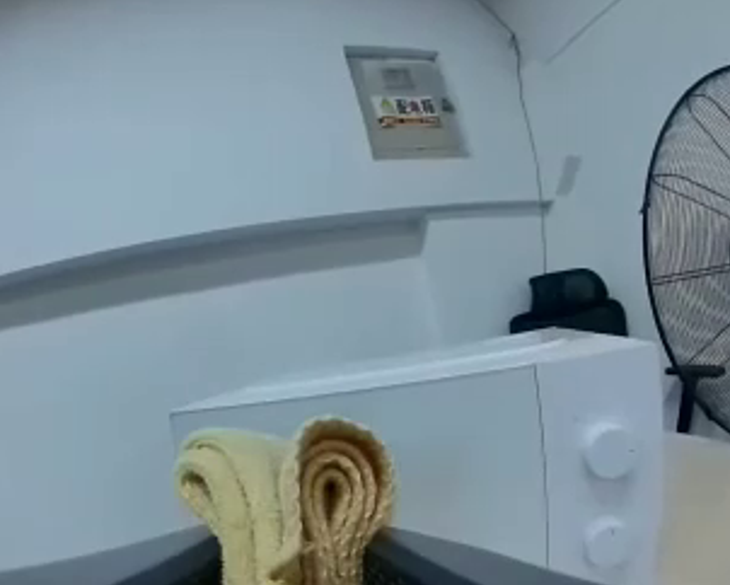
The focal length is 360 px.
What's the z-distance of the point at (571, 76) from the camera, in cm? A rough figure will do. Somewhere near 146 cm.
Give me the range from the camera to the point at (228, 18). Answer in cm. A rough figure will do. Close to 130 cm.
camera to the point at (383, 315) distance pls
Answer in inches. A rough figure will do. 56 in.
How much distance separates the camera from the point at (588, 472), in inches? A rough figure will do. Looks like 9 in.
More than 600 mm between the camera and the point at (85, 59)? yes
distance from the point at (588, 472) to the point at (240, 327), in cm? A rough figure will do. Just about 119 cm.
